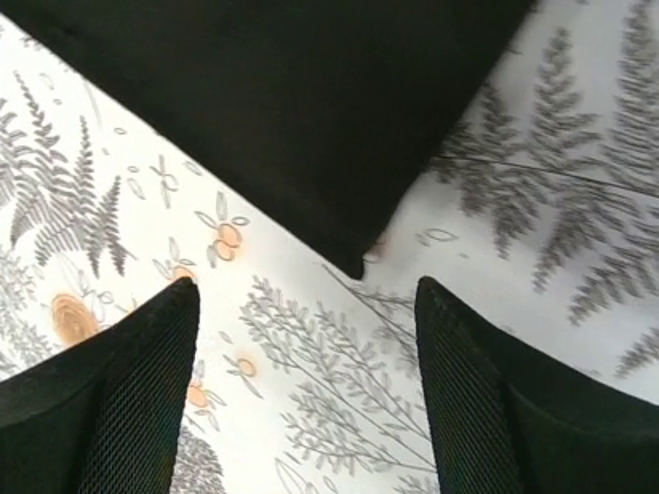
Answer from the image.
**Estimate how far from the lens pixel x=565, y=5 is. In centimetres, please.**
Around 14.0 centimetres

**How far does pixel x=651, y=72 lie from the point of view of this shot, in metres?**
Around 0.137 metres

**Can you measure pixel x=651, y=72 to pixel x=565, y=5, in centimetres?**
Around 2.4 centimetres

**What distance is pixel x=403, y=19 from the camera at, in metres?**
Around 0.156 metres

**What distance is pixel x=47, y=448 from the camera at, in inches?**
Around 2.6 inches

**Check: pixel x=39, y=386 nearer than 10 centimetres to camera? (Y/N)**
Y

